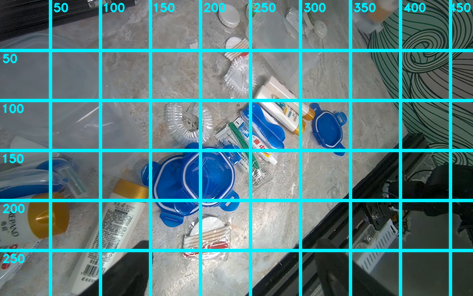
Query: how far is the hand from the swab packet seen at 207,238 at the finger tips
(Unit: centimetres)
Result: 18.1
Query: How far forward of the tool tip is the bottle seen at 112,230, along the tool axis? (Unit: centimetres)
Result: 7.5
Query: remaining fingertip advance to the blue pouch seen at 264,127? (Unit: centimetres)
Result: 24.4
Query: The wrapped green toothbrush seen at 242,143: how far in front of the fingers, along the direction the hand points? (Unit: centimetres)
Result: 20.6
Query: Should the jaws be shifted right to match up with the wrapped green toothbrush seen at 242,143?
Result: yes
